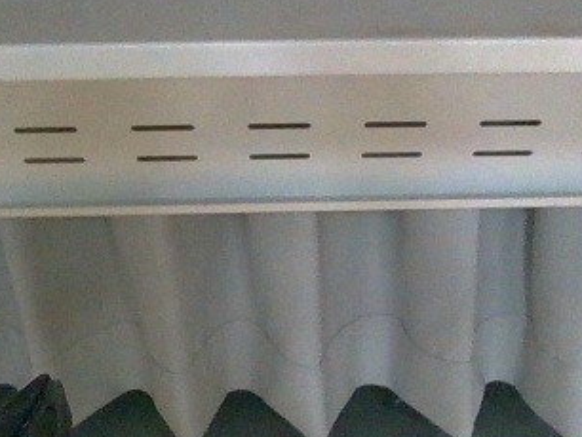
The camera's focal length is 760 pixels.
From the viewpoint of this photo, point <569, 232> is 67.6 centimeters away.
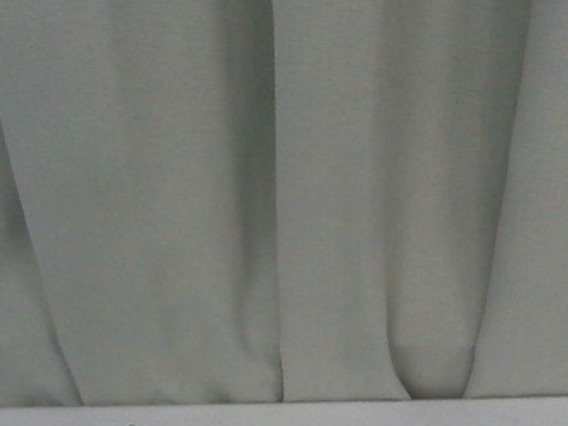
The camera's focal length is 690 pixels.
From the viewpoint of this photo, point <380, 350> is 44.0 centimeters away.
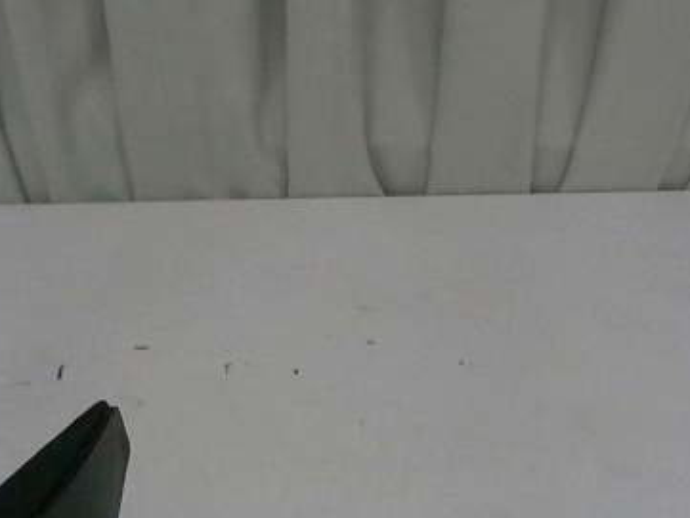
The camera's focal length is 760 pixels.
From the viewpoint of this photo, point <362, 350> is 50.9 centimeters away.
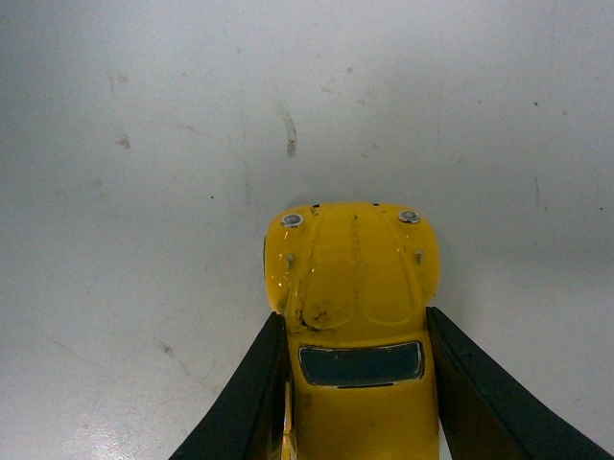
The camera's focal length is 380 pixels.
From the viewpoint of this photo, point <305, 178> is 11.9 centimeters away.
